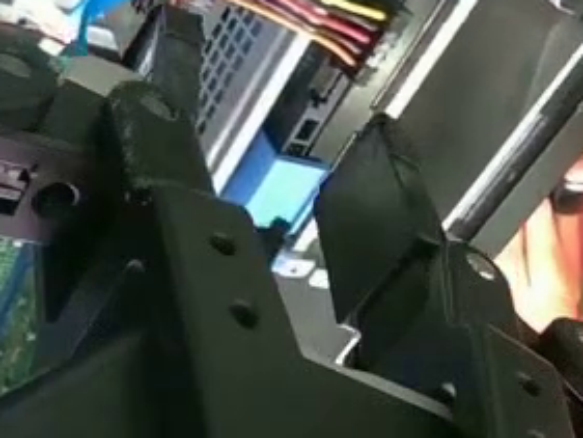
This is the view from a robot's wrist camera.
Input: Find the distance between the spot at (x=521, y=353) and the spot at (x=484, y=412). (in cm) Leave out the unit.
Output: 1.5
Input: Find the distance between the spot at (x=418, y=266) and the spot at (x=357, y=306). (in cm) Leave out the unit.
Output: 1.1
Input: Find the distance between the spot at (x=214, y=405) and the spot at (x=256, y=102). (in cm) Leave out the unit.
Output: 18.0
Input: the spot at (x=214, y=405) further than 20 centimetres from cam
Reply YES or NO.
Output: NO.
Input: Give me the range from the camera to the spot at (x=521, y=353). (in cm) Leave out the unit.
Output: 10.1
Input: How much more distant than the spot at (x=484, y=412) is the spot at (x=418, y=266), in cm? Leave out the unit.
Output: 3.2
Input: Estimate depth: the spot at (x=357, y=306). (in cm) Leave out the unit.
Output: 12.4
